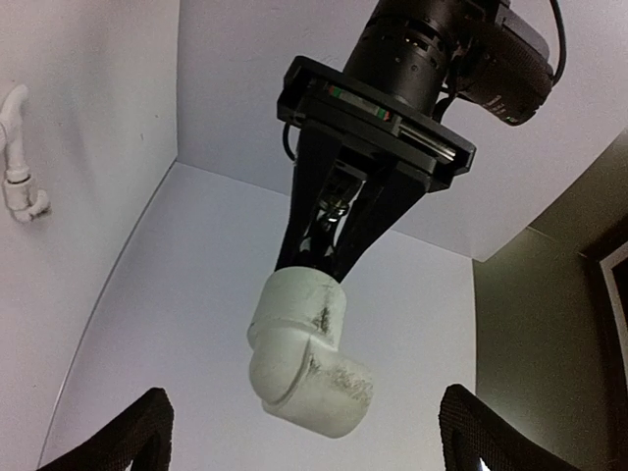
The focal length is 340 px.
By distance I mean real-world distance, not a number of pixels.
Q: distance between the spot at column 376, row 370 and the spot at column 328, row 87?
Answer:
~70.3 centimeters
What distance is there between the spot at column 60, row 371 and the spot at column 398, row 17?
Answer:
~68.7 centimeters
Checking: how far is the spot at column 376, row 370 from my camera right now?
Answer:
~72.1 centimeters
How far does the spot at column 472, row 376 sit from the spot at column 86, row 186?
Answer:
~96.0 centimeters
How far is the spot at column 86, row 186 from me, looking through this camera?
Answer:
~44.6 centimeters
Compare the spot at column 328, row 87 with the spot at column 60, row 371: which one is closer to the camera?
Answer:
The spot at column 328, row 87
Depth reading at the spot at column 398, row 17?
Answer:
~15.4 centimeters
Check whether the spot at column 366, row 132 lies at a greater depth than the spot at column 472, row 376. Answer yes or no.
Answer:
No
